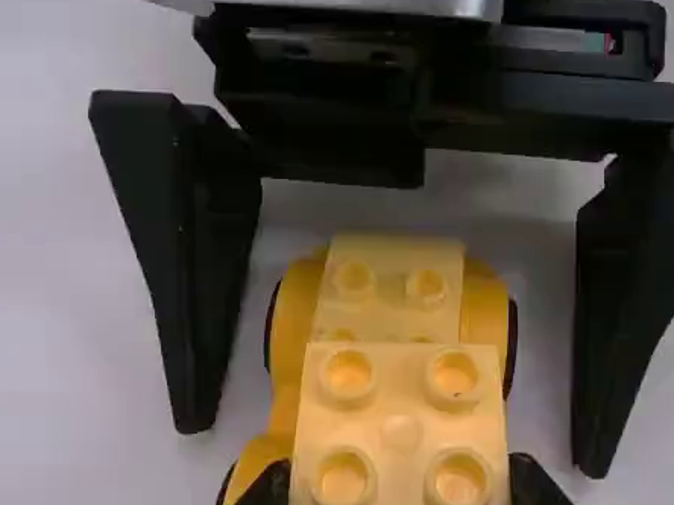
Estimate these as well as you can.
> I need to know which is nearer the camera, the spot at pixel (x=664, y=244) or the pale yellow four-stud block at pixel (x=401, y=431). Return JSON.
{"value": "pale yellow four-stud block at pixel (x=401, y=431)"}
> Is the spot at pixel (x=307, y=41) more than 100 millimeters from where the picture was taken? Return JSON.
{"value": true}
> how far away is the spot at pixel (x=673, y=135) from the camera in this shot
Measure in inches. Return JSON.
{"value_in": 4.4}
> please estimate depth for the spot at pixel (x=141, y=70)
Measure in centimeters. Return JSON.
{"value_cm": 24.6}
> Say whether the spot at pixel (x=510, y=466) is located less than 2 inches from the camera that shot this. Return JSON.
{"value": false}
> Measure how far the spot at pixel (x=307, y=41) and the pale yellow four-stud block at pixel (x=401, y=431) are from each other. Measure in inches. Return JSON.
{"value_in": 3.3}
